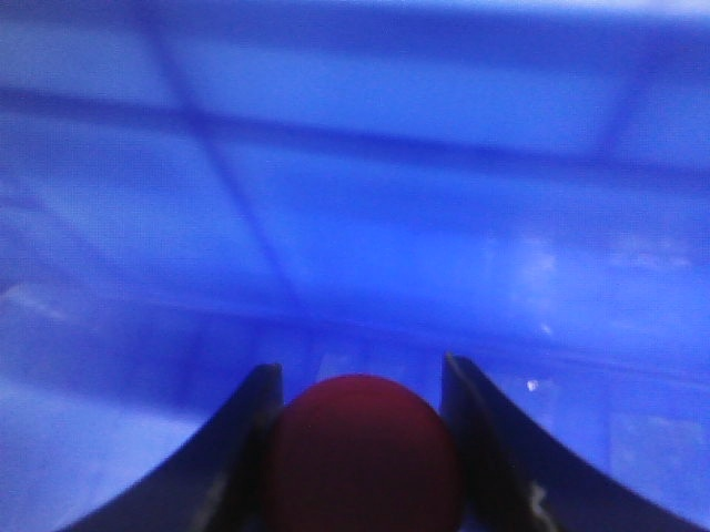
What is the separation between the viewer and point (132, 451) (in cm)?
20.3

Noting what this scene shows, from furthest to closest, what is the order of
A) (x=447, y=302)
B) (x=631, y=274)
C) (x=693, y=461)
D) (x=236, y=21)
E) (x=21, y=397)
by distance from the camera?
(x=21, y=397) > (x=693, y=461) > (x=447, y=302) > (x=631, y=274) > (x=236, y=21)

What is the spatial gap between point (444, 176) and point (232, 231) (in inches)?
2.54

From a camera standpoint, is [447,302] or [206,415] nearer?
[447,302]

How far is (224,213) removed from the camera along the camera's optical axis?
0.136 meters

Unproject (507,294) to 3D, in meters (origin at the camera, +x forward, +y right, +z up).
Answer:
(0.150, 0.043, -0.011)

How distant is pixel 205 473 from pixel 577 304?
0.361 feet

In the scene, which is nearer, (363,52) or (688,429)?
(363,52)

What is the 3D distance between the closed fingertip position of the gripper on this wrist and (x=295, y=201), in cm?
4.7

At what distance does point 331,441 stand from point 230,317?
13.6 centimetres

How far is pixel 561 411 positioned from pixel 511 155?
136 mm

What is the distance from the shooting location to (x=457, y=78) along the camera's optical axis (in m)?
0.081

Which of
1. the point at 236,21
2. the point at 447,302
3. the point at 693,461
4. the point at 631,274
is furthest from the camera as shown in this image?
the point at 693,461

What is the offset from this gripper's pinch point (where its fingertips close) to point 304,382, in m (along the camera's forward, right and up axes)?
(0.093, -0.021, -0.018)

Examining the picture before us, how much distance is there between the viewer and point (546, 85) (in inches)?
3.14

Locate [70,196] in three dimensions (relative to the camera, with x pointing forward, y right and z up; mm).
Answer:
(144, -74, 15)

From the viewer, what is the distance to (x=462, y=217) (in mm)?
117

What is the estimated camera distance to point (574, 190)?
0.101 metres

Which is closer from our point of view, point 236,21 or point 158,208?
point 236,21

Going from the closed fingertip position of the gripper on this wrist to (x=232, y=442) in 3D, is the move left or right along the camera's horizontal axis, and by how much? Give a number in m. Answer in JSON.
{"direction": "left", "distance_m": 0.021}

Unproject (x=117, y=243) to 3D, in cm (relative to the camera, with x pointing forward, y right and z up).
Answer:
(17.0, -7.2, 0.3)

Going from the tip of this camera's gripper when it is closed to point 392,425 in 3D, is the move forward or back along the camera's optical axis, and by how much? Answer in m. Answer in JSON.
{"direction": "back", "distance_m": 0.021}

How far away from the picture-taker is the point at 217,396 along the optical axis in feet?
0.686

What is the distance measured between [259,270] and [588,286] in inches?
3.66

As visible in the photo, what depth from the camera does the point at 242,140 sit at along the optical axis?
105mm

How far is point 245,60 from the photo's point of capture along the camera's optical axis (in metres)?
0.086

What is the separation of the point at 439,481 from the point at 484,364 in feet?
0.388
